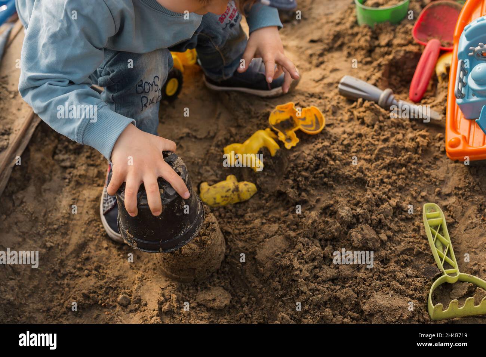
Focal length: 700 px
> Could you estimate how far the sneaker @ (251, 81) is from the camera? Reply in plain English.
The sneaker @ (251, 81) sits about 118.8 cm away.
> Find the depth of the yellow dinosaur mold @ (226, 192). Reply in plain English.
About 106.2 cm.
> How far would I have to move to get from the sneaker @ (251, 81) to the orange plastic toy @ (295, 122) in a straight line? Reply in plain English.
I get 12.3 cm.
